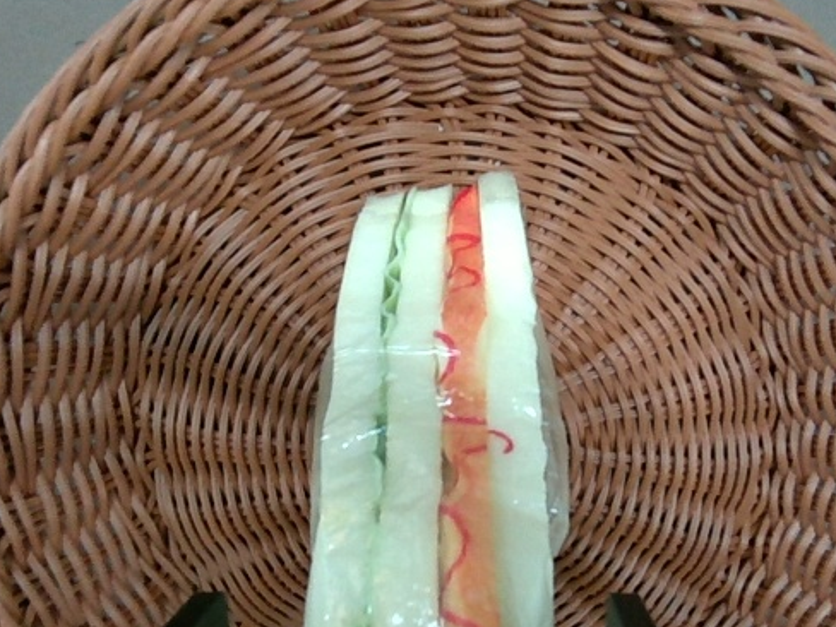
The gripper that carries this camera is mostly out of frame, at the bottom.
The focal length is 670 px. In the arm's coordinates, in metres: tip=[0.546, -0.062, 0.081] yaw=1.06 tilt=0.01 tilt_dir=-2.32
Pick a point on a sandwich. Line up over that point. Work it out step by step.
Sandwich: pixel (434, 487)
Where the gripper would land: (423, 607)
Error right in the image ≈ 0.004 m
Error up in the image ≈ 0.038 m
Image right, in the arm's axes = (cos(yaw), sin(yaw)) = (cos(1.06), sin(1.06)) = (0.489, 0.872)
Image up, in the arm's axes = (-sin(yaw), cos(yaw)) = (-0.872, 0.489)
Move = error right × image right + error up × image up = 0.004 × (0.489, 0.872) + 0.038 × (-0.872, 0.489) = (-0.031, 0.022) m
New position = tip + move = (0.546, -0.062) + (-0.031, 0.022) = (0.515, -0.040) m
Distance to move = √((-0.031)² + 0.022²) = 0.038 m
Lined up to begin with (within 0.02 m)? 0.038 ≥ 0.02, so no
